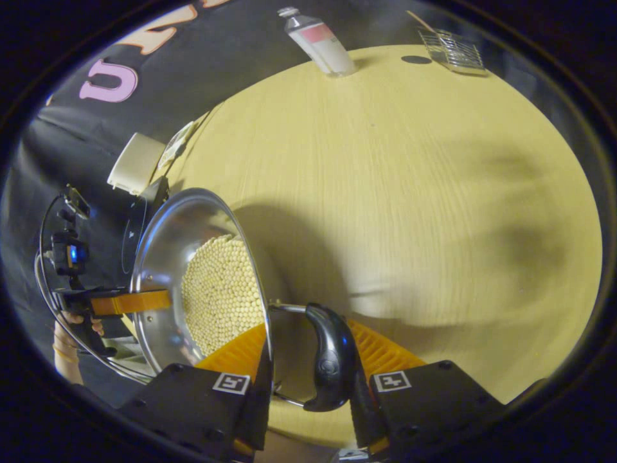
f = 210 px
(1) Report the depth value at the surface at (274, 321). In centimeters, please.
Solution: 11 cm.
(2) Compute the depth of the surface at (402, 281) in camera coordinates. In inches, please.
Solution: 6 in.
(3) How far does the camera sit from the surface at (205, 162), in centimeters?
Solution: 35 cm.
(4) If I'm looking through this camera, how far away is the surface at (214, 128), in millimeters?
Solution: 400 mm.
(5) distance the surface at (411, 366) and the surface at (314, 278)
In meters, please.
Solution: 0.12 m.
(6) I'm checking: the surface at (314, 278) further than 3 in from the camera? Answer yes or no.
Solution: Yes.
